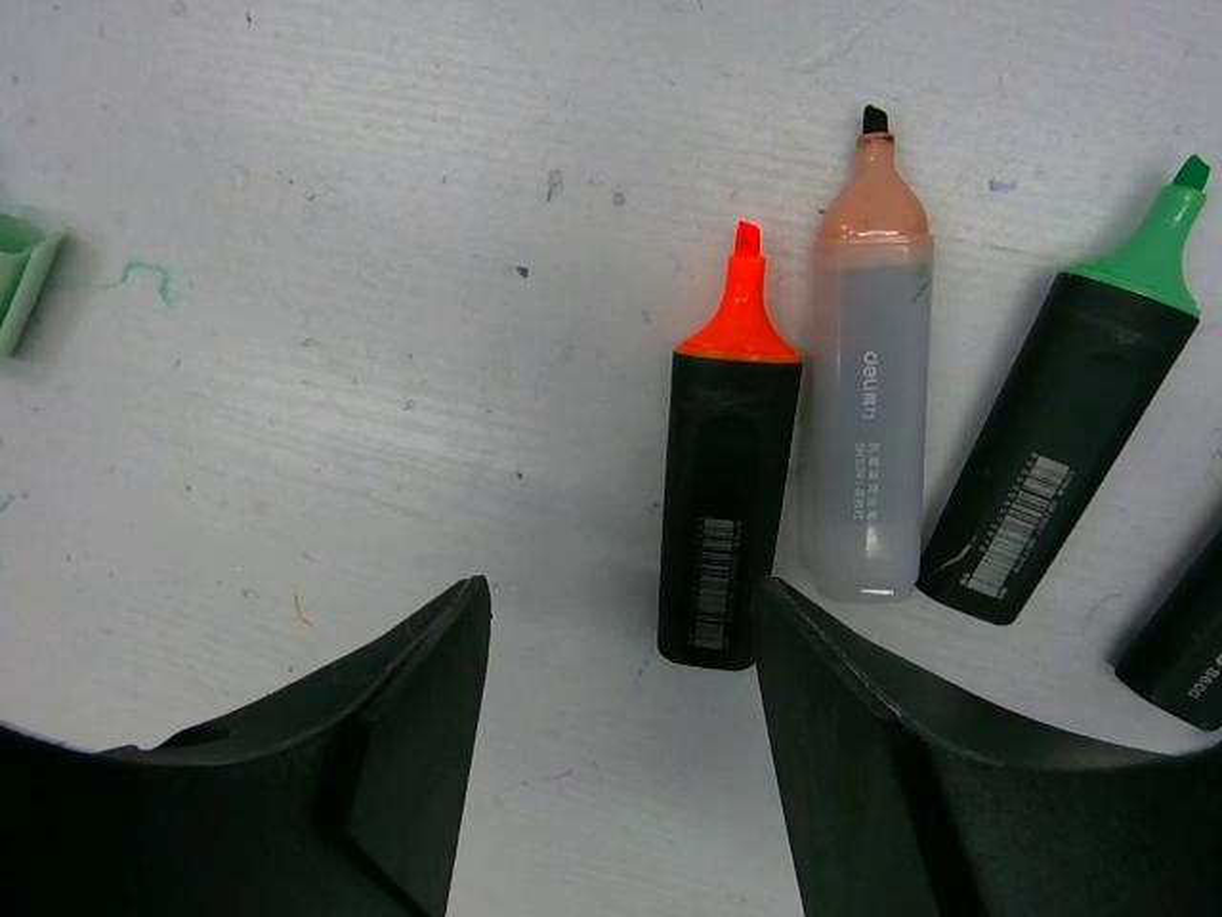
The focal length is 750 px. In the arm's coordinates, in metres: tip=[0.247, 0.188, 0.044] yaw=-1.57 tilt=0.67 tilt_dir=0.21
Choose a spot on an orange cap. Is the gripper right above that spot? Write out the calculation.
Orange cap: pixel (739, 333)
Going straight down, the gripper lands at: (643, 515)
Error right in the image ≈ 0.022 m
Error up in the image ≈ 0.044 m
Image right, in the arm's axes = (cos(yaw), sin(yaw)) = (cos(-1.57), sin(-1.57)) = (0.001, -1.000)
Image up, in the arm's axes = (-sin(yaw), cos(yaw)) = (1.000, 0.001)
Move = error right · image right + error up · image up = 0.022 · (0.001, -1.000) + 0.044 · (1.000, 0.001) = (0.044, -0.022) m
Target = tip + move = (0.247, 0.188) + (0.044, -0.022) = (0.291, 0.166) m
Length of the move = √(0.044² + (-0.022)²) = 0.049 m
Lined up (within 0.02 m)? 0.049 ≥ 0.02, so no
